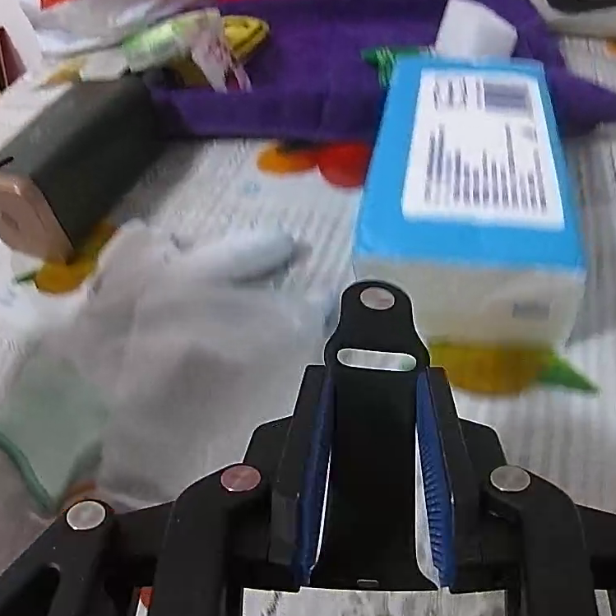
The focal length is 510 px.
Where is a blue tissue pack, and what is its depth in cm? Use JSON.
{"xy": [467, 207], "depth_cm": 19.4}
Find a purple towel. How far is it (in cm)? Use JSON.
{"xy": [316, 92], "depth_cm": 30.8}
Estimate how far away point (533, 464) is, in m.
0.18
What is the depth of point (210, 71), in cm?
33.3
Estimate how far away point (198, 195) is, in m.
0.31
